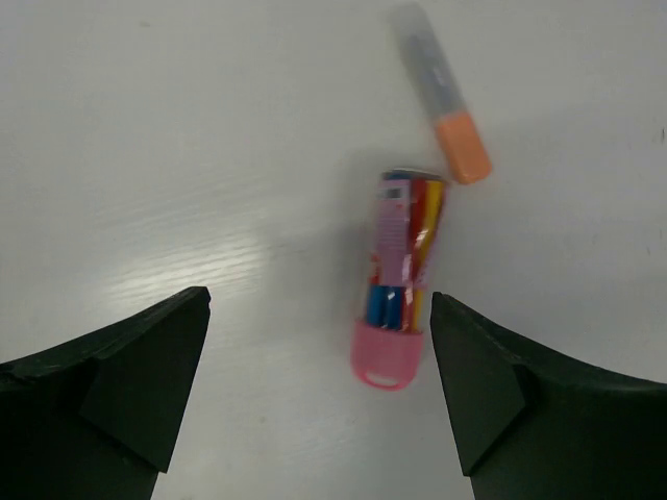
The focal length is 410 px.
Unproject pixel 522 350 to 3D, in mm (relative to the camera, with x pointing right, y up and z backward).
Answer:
(42, -21, -90)

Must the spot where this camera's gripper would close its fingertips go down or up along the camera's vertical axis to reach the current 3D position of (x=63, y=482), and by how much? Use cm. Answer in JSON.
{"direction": "down", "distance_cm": 2.6}

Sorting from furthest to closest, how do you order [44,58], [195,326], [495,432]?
[44,58]
[195,326]
[495,432]

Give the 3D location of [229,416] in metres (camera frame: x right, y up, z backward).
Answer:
(-0.071, -0.111, -0.280)

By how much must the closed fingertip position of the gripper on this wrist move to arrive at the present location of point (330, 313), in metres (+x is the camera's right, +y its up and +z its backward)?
(0.004, -0.024, -0.130)

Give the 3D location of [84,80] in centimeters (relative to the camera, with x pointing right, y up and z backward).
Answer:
(-16.3, 11.3, -26.5)

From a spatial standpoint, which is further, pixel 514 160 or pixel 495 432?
pixel 514 160

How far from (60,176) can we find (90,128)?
0.122 ft

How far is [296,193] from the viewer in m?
0.274

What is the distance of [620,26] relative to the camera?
0.914 feet

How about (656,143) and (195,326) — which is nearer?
(195,326)

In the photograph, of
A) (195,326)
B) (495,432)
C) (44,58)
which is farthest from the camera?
(44,58)

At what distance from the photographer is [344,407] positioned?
0.283 m

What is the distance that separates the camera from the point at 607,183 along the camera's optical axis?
0.928 feet

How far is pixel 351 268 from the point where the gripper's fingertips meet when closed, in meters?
0.130

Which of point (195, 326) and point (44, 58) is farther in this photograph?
point (44, 58)

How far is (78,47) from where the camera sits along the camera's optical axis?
264 millimetres

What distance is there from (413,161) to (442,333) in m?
0.170

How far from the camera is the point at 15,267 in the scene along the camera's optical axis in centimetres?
26.9

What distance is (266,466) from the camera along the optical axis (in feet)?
0.926

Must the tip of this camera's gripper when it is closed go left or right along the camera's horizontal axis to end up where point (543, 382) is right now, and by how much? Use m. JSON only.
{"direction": "right", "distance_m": 0.041}

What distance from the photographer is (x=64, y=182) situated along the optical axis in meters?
0.268

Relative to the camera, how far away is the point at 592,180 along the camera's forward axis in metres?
0.282

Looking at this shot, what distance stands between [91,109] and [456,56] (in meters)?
0.246

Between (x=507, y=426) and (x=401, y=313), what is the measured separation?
0.162 metres

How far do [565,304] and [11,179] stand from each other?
38.4 cm

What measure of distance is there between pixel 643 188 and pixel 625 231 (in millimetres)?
33
